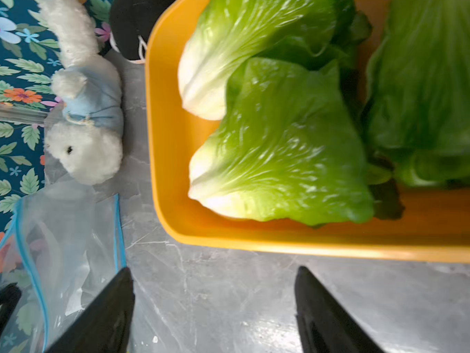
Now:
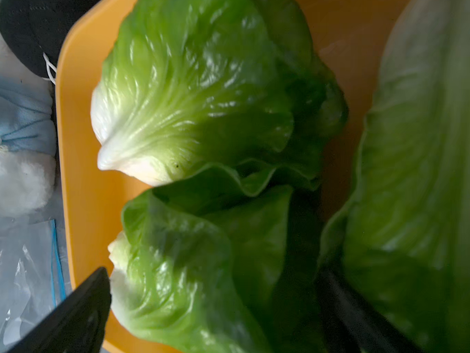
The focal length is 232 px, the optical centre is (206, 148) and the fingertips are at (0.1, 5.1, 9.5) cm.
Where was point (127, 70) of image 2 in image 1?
[222, 10]
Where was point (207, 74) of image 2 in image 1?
out of view
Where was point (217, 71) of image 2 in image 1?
out of view
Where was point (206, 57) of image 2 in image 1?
out of view
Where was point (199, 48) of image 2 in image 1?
out of view
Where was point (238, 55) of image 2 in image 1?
out of view
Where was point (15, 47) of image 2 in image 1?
[118, 32]
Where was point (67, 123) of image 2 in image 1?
[153, 83]
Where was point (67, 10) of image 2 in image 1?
[159, 2]
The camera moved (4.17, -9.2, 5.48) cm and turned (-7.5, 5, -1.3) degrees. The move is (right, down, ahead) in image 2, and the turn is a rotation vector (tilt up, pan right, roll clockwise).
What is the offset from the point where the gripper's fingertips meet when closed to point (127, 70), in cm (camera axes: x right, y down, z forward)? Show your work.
Same point in image 1: (222, 10)
Lens distortion: small, but non-square pixels can throw off triangulation
Depth by eye ≈ 11.2 cm
Right of the camera ≈ -3.8 cm
Down from the camera ≈ -3.5 cm
Offset = (right, down, depth) - fingertips = (-3.8, -3.5, 11.2) - (0.1, 5.1, 9.5) = (-3.9, -8.6, 1.7) cm
Between the fingers? no
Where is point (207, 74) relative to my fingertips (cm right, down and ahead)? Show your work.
Same point in image 1: out of view, so can't triangulate
Depth by eye ≈ 9.2 cm
Right of the camera ≈ 0.1 cm
Down from the camera ≈ -2.7 cm
Offset = (right, down, depth) - fingertips = (0.1, -2.7, 9.2) - (0.1, 5.1, 9.5) = (0.0, -7.8, -0.3) cm
Between the fingers? no
